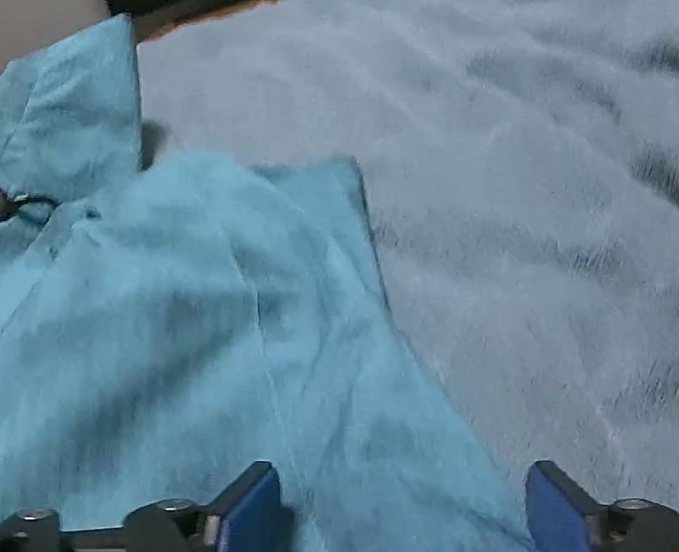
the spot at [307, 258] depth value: 267mm.
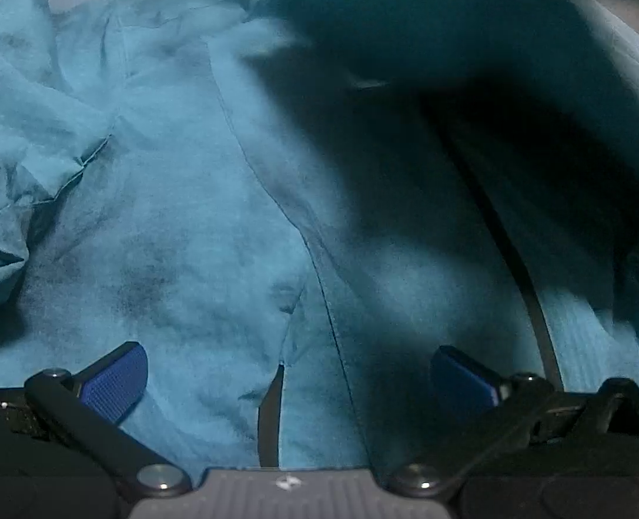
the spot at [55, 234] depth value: 155mm.
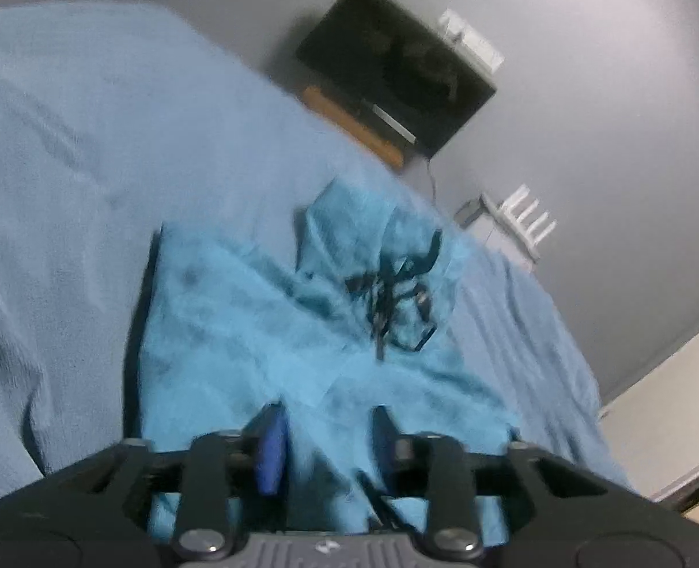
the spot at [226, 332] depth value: 368mm.
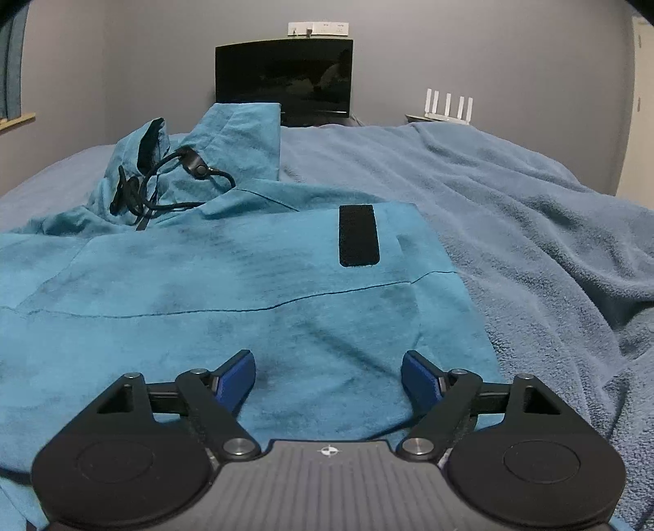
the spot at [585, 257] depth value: 243mm.
